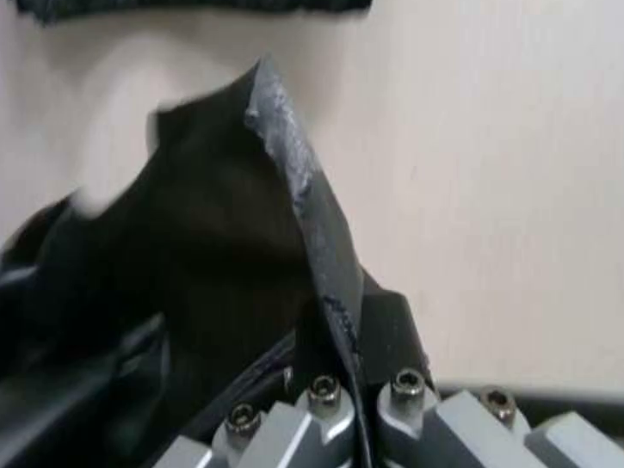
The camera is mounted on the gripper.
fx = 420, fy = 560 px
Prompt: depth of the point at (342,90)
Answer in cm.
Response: about 41.8 centimeters

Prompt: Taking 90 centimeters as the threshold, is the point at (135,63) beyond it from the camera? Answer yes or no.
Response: no

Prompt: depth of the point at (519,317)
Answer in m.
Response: about 0.513 meters

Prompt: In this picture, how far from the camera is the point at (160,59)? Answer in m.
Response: about 0.408 meters

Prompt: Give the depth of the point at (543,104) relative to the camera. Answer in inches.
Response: about 16.4 inches

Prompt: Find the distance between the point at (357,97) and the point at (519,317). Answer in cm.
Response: about 29.3 centimeters

